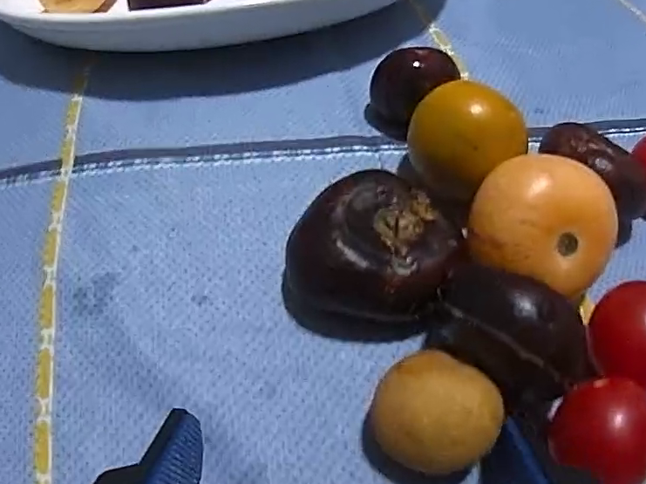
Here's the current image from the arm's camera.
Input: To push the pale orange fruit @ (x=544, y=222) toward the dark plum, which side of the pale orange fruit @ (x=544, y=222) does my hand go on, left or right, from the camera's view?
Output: Right.
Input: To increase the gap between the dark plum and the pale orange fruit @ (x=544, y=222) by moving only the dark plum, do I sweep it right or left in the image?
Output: Left.
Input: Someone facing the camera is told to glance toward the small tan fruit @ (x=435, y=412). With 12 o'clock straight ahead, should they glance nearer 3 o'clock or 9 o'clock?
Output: 9 o'clock.
